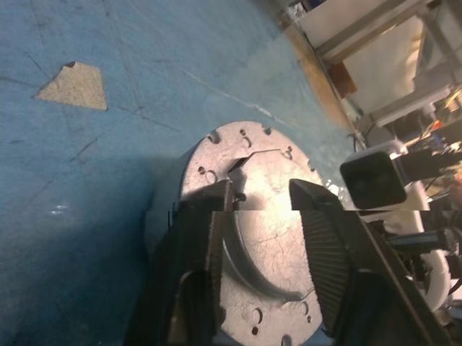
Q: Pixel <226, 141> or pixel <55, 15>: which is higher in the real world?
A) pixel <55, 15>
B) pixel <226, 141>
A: B
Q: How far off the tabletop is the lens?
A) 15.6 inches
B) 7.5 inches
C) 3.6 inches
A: C
